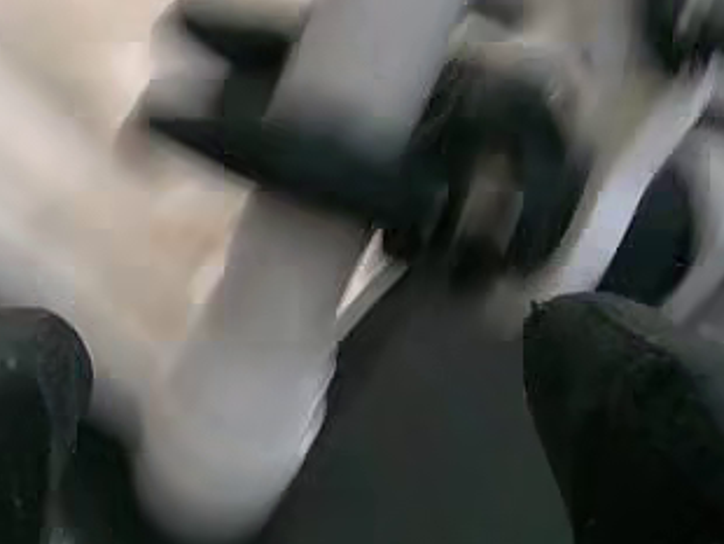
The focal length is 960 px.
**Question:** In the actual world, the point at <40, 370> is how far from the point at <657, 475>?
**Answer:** 5.3 centimetres

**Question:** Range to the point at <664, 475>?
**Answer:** 7.7 centimetres

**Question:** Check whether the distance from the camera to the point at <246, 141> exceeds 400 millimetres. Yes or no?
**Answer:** no

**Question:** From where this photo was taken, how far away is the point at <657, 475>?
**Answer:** 7.8 centimetres

